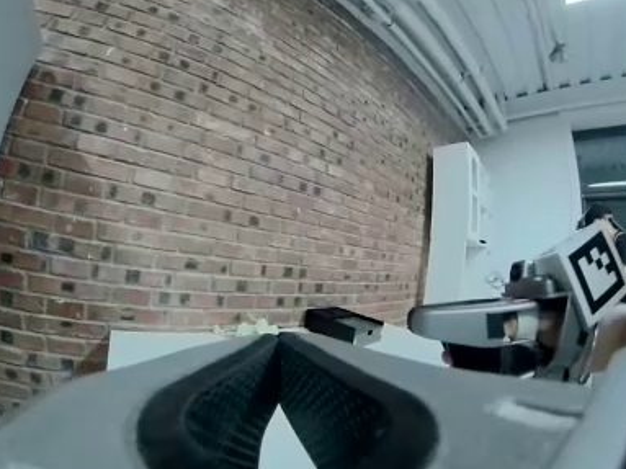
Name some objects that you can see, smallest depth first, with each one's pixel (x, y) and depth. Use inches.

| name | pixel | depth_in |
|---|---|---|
| black box | [337, 322] | 34.5 |
| white cabinet | [461, 211] | 56.4 |

